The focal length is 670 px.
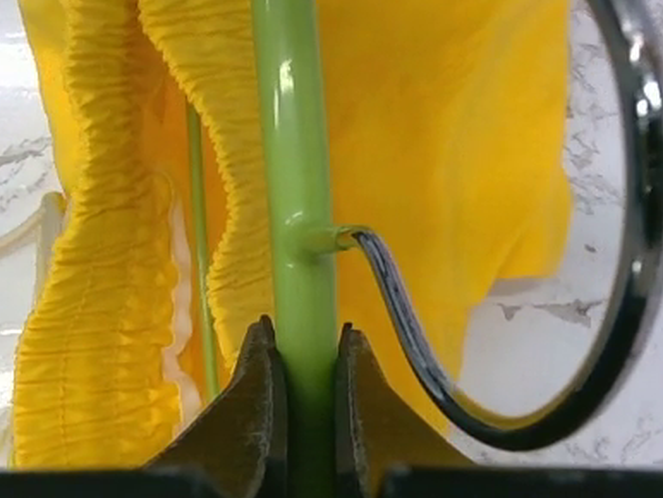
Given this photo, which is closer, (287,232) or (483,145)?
(287,232)

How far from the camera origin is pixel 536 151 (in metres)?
0.345

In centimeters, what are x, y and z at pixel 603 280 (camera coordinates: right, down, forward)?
(15.3, 1.8, 37.8)

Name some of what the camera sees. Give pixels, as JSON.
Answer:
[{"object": "metal hook", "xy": [636, 165]}]

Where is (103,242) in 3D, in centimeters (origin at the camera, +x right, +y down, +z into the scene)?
(-6.7, -0.2, 19.6)

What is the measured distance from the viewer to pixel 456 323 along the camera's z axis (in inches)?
13.21

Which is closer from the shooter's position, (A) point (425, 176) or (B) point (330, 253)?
(B) point (330, 253)

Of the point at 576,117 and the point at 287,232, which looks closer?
the point at 287,232

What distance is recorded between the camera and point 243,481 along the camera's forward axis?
0.071m

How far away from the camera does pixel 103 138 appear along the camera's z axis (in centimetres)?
18.5

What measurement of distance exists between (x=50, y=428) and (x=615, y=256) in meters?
0.309

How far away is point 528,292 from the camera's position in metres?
0.367

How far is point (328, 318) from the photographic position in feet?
0.401

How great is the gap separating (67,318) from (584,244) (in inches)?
11.19

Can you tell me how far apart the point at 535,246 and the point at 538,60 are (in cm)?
9.6

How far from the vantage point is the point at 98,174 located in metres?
0.187

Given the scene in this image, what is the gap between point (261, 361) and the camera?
0.120 metres

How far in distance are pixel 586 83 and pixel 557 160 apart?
6.0 cm
